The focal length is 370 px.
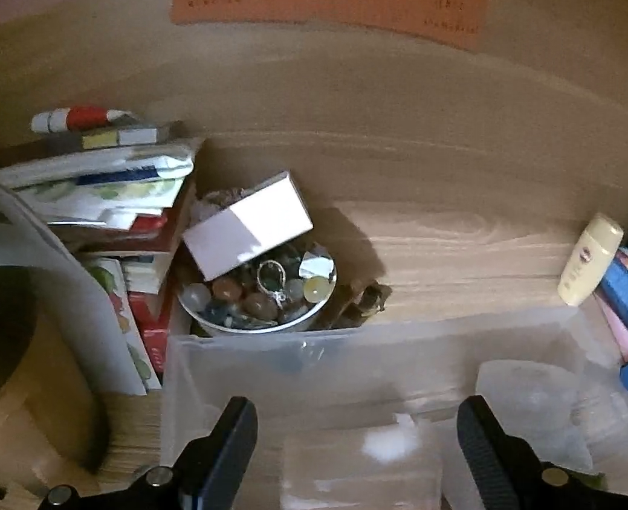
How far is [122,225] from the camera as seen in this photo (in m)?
0.145

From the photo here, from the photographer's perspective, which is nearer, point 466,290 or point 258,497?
point 258,497

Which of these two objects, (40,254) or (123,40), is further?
(123,40)

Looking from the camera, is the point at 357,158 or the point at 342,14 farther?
the point at 357,158

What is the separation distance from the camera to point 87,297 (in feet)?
0.558

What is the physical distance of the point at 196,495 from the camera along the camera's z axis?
6.7 centimetres

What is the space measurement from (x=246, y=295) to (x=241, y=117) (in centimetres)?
12.1

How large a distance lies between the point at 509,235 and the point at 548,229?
49 mm

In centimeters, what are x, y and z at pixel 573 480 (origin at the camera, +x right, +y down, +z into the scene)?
(5.9, 5.0, 5.7)

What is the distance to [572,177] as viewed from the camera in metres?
0.286

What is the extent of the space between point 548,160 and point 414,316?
0.615ft

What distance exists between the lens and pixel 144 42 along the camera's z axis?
198 millimetres

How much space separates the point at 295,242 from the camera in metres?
0.257

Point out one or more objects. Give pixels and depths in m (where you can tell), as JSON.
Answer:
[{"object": "white box", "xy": [249, 232], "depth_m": 0.210}, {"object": "clear plastic bin", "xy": [624, 395]}, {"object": "translucent roll", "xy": [361, 495], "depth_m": 0.127}]

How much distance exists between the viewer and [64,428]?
134mm

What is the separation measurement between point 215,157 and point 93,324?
13.9cm

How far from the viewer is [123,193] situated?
157mm

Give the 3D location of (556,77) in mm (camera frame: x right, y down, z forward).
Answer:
(187, -154, 229)
